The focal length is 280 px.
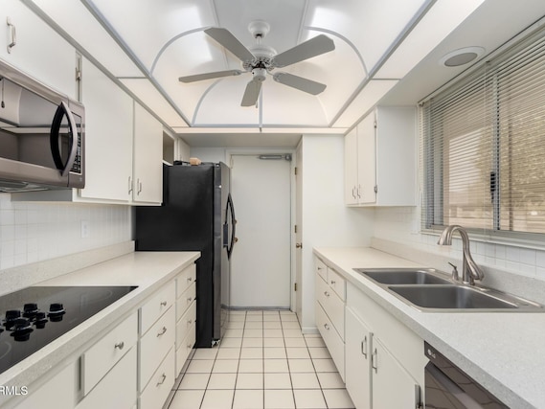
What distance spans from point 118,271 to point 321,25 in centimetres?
203

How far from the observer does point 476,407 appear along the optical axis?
0.74 meters

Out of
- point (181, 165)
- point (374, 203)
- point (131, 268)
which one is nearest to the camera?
point (131, 268)

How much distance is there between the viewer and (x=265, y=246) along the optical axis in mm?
3641

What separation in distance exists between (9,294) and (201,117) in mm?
2072

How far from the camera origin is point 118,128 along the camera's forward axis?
177 cm

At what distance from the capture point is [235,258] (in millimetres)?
3624

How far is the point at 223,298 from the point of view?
2.79 meters

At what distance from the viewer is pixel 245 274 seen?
11.9 ft

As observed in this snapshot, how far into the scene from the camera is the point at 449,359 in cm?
84

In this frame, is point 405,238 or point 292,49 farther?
point 405,238

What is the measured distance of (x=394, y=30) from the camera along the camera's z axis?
1.64 meters

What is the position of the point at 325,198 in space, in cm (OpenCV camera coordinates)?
(57, -6, 304)

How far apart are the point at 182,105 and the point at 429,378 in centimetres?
257

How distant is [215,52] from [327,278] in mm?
2019

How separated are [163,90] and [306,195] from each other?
5.59 ft

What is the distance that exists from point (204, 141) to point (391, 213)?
2.18 m

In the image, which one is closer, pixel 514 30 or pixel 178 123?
pixel 514 30

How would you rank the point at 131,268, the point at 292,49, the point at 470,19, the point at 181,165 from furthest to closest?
the point at 181,165
the point at 131,268
the point at 292,49
the point at 470,19

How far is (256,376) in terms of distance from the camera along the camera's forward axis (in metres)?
2.15

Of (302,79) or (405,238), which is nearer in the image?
(302,79)

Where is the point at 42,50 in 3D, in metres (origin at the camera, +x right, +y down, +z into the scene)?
(-0.97, -0.65, 1.16)

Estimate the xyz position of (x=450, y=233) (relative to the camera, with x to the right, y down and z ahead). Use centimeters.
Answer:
(91, 15, 146)
